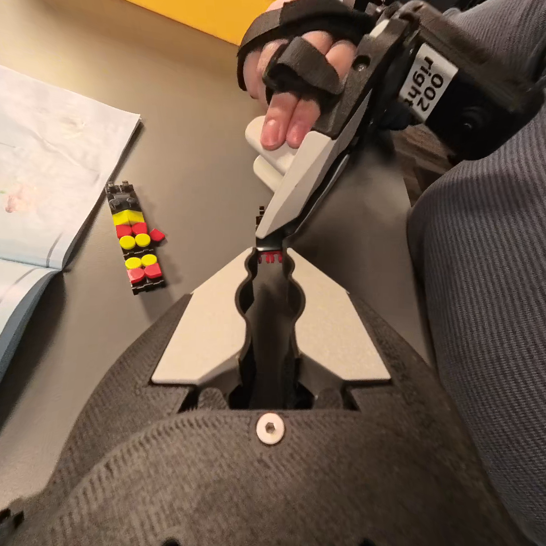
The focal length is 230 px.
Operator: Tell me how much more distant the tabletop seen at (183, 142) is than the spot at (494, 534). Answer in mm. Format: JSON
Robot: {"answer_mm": 152}
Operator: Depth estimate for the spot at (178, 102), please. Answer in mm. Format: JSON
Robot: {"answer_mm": 206}
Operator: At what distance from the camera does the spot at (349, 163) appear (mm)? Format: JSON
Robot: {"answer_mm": 268}
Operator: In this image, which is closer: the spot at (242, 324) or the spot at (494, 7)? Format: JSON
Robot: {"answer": "spot at (242, 324)"}
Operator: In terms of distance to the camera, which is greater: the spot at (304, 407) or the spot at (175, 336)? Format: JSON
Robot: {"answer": "spot at (304, 407)"}
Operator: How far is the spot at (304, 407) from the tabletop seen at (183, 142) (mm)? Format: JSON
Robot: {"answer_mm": 219}
